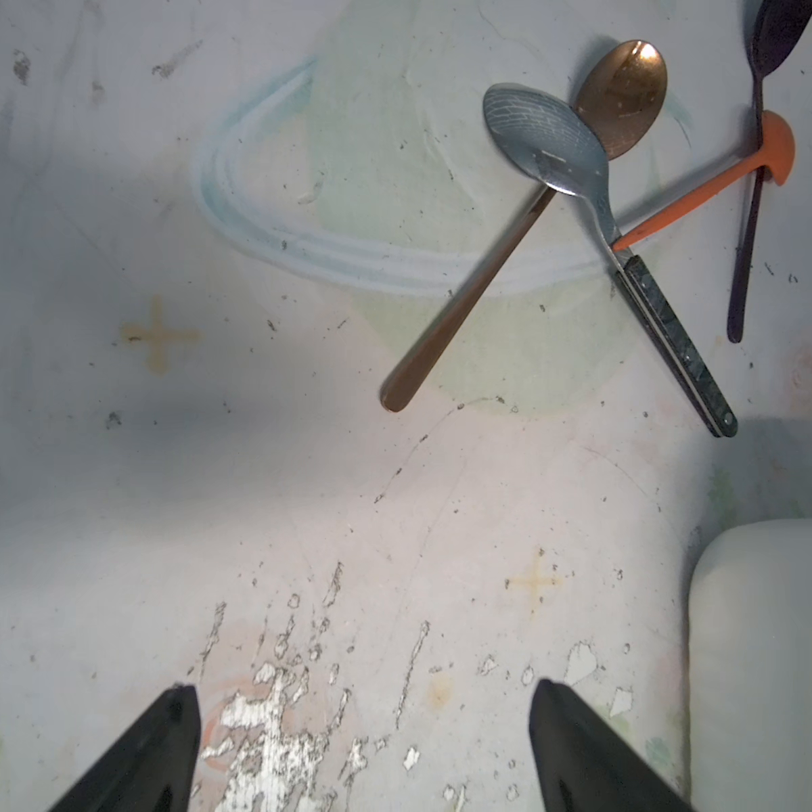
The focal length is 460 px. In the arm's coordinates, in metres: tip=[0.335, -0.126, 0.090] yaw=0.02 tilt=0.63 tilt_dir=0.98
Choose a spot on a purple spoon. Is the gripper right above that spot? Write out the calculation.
Purple spoon: at (777, 32)
Going straight down, the gripper lands at: (286, 575)
Gap right in the image ≈ 0.284 m
Gap up in the image ≈ 0.269 m
Image right, in the arm's axes = (cos(yaw), sin(yaw)) = (cos(0.02), sin(0.02)) = (1.000, 0.020)
Image up, in the arm's axes = (-sin(yaw), cos(yaw)) = (-0.020, 1.000)
Move = gap right * image right + gap up * image up = 0.284 * (1.000, 0.020) + 0.269 * (-0.020, 1.000) = (0.279, 0.275) m
Goal = tip + move = (0.335, -0.126) + (0.279, 0.275) = (0.614, 0.149) m
Length of the move = sqrt(0.279^2 + 0.275^2) = 0.392 m
Lined up (within 0.02 m)? 0.392 >= 0.02, so no
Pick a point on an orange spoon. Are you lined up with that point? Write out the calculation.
Orange spoon: at (706, 192)
Going straight down, the gripper lands at: (286, 575)
Gap right in the image ≈ 0.215 m
Gap up in the image ≈ 0.167 m
Image right, in the arm's axes = (cos(yaw), sin(yaw)) = (cos(0.02), sin(0.02)) = (1.000, 0.020)
Image up, in the arm's axes = (-sin(yaw), cos(yaw)) = (-0.020, 1.000)
Move = gap right * image right + gap up * image up = 0.215 * (1.000, 0.020) + 0.167 * (-0.020, 1.000) = (0.212, 0.171) m
Goal = tip + move = (0.335, -0.126) + (0.212, 0.171) = (0.547, 0.045) m
Length of the move = sqrt(0.212^2 + 0.171^2) = 0.272 m
Lined up (within 0.02 m)? 0.272 >= 0.02, so no
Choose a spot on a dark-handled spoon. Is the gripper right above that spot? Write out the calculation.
Dark-handled spoon: at (545, 137)
Going straight down, the gripper lands at: (286, 575)
Gap right in the image ≈ 0.111 m
Gap up in the image ≈ 0.173 m
Image right, in the arm's axes = (cos(yaw), sin(yaw)) = (cos(0.02), sin(0.02)) = (1.000, 0.020)
Image up, in the arm's axes = (-sin(yaw), cos(yaw)) = (-0.020, 1.000)
Move = gap right * image right + gap up * image up = 0.111 * (1.000, 0.020) + 0.173 * (-0.020, 1.000) = (0.108, 0.175) m
Goal = tip + move = (0.335, -0.126) + (0.108, 0.175) = (0.443, 0.049) m
Length of the move = sqrt(0.108^2 + 0.175^2) = 0.206 m
Lined up (within 0.02 m)? 0.206 >= 0.02, so no
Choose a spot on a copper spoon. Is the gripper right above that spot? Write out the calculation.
Copper spoon: at (622, 93)
Going straight down, the gripper lands at: (286, 575)
Gap right in the image ≈ 0.153 m
Gap up in the image ≈ 0.198 m
Image right, in the arm's axes = (cos(yaw), sin(yaw)) = (cos(0.02), sin(0.02)) = (1.000, 0.020)
Image up, in the arm's axes = (-sin(yaw), cos(yaw)) = (-0.020, 1.000)
Move = gap right * image right + gap up * image up = 0.153 * (1.000, 0.020) + 0.198 * (-0.020, 1.000) = (0.149, 0.201) m
Goal = tip + move = (0.335, -0.126) + (0.149, 0.201) = (0.484, 0.075) m
Length of the move = sqrt(0.149^2 + 0.201^2) = 0.250 m
Lined up (within 0.02 m)? 0.250 >= 0.02, so no
